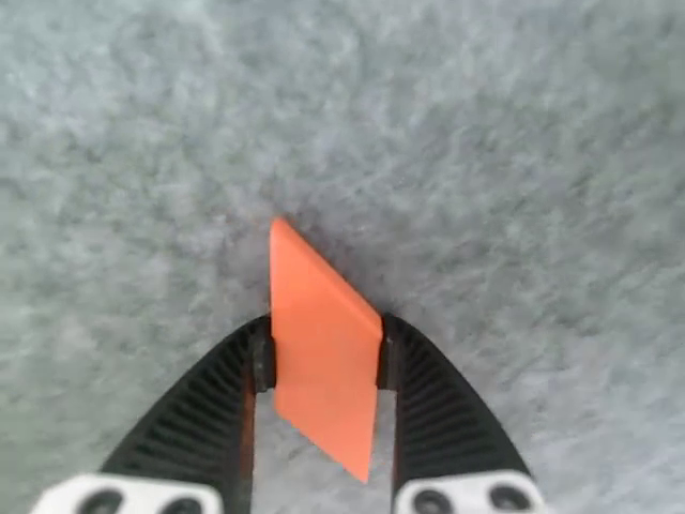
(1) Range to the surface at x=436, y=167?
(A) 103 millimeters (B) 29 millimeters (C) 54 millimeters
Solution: A
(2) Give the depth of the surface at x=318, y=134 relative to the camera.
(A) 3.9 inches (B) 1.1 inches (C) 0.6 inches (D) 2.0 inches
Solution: A
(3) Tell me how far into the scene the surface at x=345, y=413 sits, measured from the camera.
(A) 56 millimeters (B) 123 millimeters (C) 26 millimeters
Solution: B
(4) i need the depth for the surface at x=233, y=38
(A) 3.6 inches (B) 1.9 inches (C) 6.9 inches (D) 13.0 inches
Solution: A
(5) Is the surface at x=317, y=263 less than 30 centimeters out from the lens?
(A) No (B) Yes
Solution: B
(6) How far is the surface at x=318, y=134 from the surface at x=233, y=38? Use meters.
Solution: 0.024 meters
